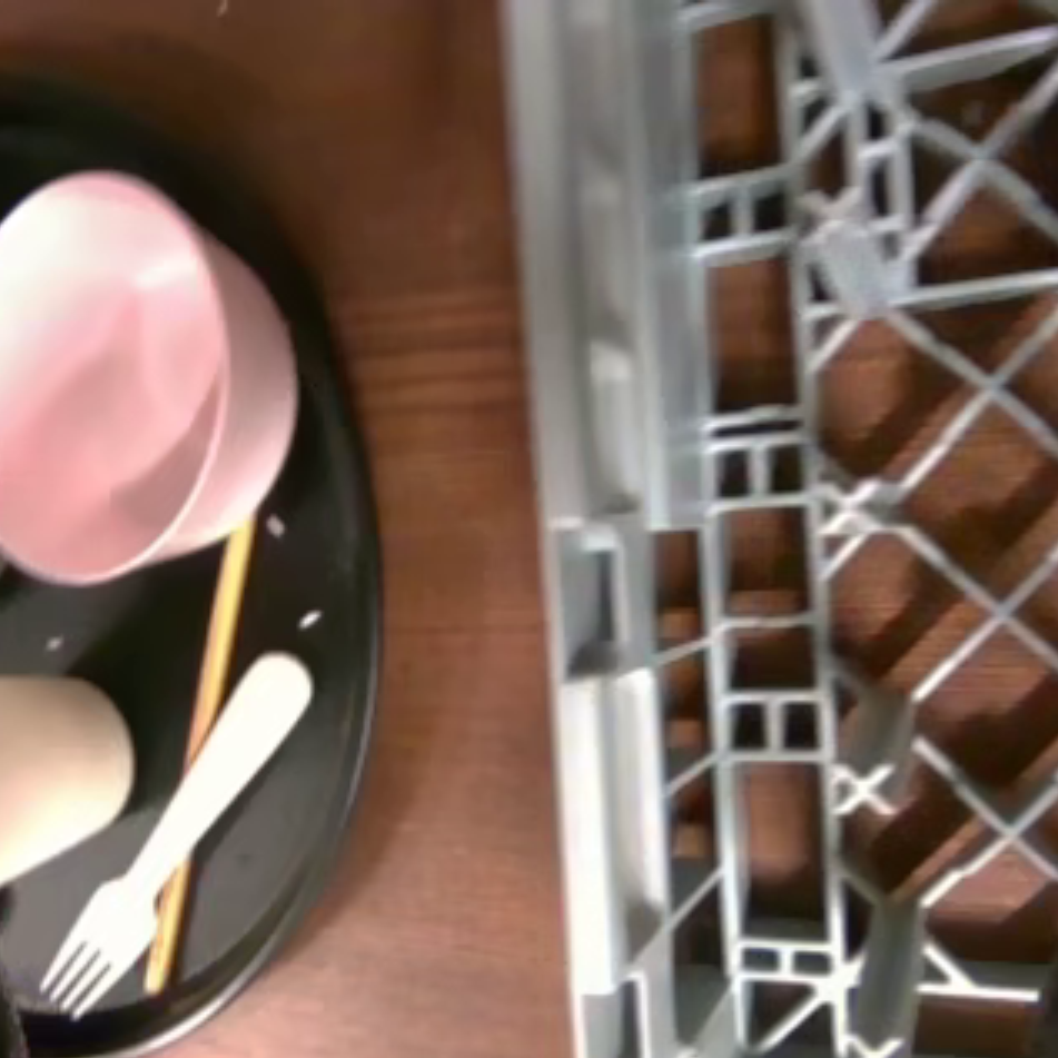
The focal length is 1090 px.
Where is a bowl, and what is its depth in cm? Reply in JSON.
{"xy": [125, 388], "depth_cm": 37.3}
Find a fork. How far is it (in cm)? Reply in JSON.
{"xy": [118, 922], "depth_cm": 38.7}
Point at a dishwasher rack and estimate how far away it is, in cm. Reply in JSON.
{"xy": [999, 178], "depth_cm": 25.7}
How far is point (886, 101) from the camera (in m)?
0.265
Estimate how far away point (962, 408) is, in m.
0.260
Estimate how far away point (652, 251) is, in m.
0.257
